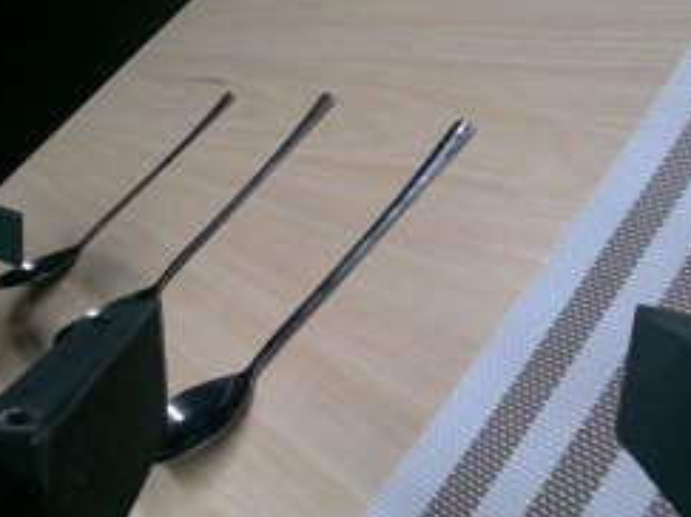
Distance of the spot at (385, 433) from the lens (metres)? 0.18 metres.
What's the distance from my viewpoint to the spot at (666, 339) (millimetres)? 87 millimetres.
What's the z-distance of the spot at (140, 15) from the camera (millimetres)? 1047 millimetres.
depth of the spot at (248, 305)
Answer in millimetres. 256 millimetres.
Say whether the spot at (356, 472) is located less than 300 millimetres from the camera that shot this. Yep.
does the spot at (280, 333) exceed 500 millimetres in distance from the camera Nope.
